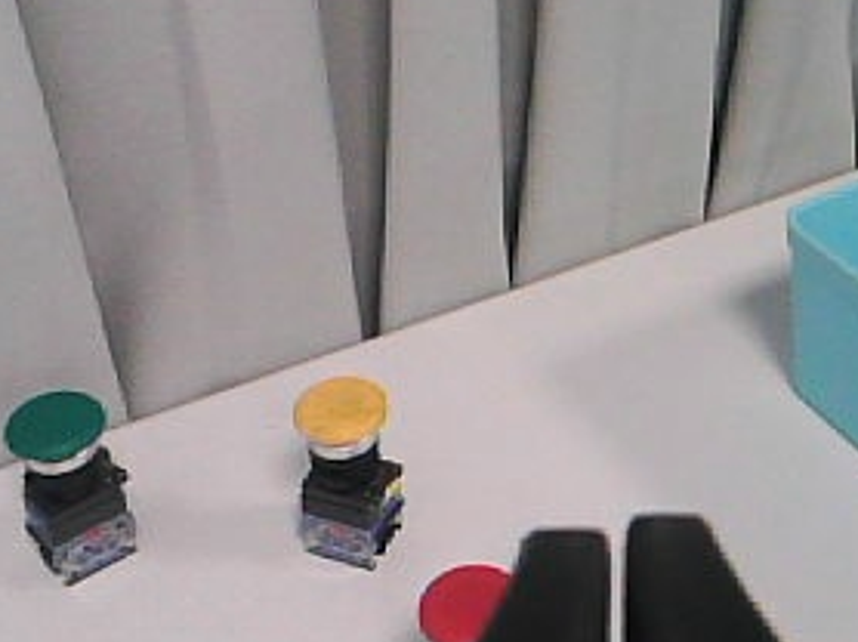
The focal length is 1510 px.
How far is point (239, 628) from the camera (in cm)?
61.6
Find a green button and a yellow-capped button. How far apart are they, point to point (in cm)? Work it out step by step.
Green button: at (54, 427), depth ≈ 60.1 cm
Yellow-capped button: at (341, 412), depth ≈ 60.6 cm
Difference in the image plane ≈ 11.2 cm
Depth difference = 60.6 - 60.1 = 0.5 cm
Distance = √(difference in the image plane² + depth difference²) = √(11.2² + 0.5²) = 11.2 cm
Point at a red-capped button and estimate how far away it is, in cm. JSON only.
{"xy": [458, 606], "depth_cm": 53.2}
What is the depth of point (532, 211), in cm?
77.9
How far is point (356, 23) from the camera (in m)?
0.67
